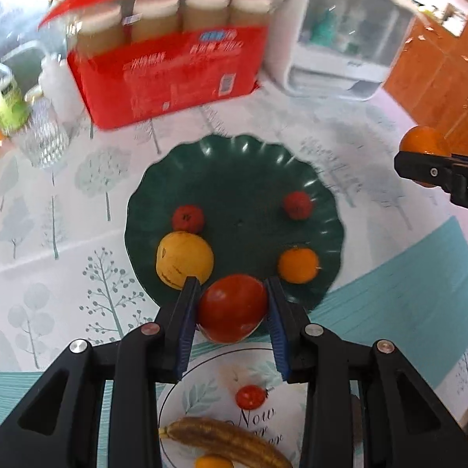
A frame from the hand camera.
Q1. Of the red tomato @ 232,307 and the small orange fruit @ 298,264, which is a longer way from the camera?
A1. The small orange fruit

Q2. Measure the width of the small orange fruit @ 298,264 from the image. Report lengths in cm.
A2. 4.2 cm

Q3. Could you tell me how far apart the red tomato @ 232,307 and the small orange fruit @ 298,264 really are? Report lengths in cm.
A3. 13.8 cm

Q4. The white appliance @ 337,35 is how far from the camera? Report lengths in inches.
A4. 11.5 in

